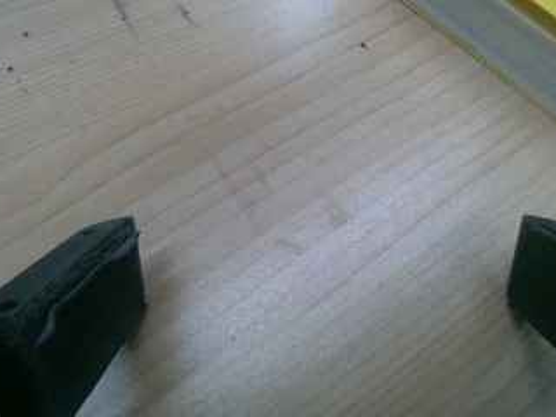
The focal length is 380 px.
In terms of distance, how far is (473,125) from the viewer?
4.73 inches

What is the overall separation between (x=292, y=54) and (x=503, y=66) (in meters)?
0.074

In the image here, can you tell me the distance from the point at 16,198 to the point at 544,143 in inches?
6.45

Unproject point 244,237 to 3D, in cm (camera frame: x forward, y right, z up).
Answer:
(10.6, -0.9, -0.8)

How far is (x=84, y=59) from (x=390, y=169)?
4.54 inches

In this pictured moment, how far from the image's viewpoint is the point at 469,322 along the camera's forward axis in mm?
94

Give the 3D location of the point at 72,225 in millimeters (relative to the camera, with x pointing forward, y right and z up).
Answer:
(109, -59, -5)

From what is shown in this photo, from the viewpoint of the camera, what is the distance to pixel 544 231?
0.241 feet

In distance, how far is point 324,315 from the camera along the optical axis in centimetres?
9.6

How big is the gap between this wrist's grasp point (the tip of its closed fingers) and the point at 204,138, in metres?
0.047

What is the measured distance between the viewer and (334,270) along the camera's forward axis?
101mm

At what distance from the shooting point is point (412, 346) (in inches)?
3.64

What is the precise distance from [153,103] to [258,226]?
2.30 inches

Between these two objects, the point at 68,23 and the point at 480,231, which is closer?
the point at 480,231

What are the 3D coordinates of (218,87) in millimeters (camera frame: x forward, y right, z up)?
(130, -21, 41)

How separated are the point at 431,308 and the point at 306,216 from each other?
0.135 ft

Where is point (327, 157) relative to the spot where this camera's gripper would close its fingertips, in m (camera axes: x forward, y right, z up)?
(0.003, 0.003, 0.023)

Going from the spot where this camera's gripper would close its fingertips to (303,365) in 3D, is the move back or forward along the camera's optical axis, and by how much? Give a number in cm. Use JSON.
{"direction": "back", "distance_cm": 2.2}

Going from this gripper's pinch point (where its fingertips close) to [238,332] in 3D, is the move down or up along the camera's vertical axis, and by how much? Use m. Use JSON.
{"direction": "down", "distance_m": 0.024}

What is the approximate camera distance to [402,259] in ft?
0.334

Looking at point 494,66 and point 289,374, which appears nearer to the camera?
point 289,374

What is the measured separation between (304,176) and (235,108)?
34mm

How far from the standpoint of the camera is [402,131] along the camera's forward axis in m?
0.120

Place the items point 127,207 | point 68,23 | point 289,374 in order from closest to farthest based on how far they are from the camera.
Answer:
point 289,374, point 127,207, point 68,23

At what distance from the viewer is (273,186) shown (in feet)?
0.369

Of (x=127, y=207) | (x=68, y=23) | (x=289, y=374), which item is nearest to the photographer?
(x=289, y=374)

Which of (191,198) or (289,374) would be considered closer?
(289,374)
